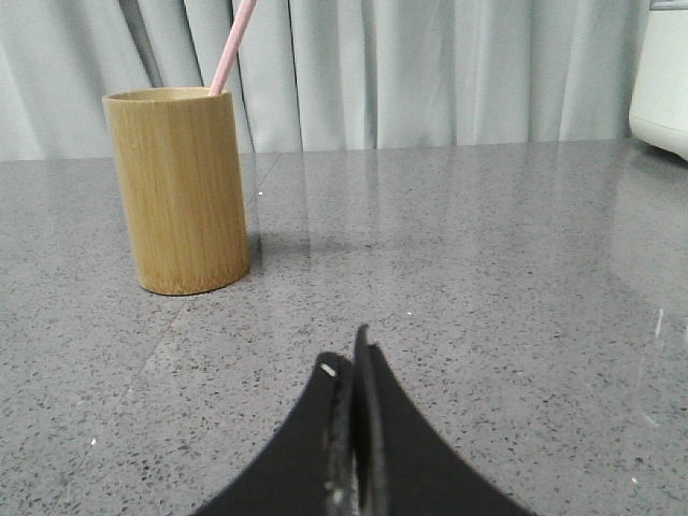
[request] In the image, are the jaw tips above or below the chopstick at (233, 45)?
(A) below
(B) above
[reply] (A) below
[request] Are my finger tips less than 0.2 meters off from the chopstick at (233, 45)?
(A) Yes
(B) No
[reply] (B) No
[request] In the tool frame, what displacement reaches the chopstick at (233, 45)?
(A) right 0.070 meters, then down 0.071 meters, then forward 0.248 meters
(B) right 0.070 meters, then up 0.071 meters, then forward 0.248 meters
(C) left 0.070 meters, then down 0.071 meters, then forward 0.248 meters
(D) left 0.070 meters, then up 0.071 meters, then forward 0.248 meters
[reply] (D) left 0.070 meters, then up 0.071 meters, then forward 0.248 meters
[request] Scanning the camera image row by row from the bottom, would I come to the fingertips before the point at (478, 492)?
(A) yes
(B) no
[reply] (B) no
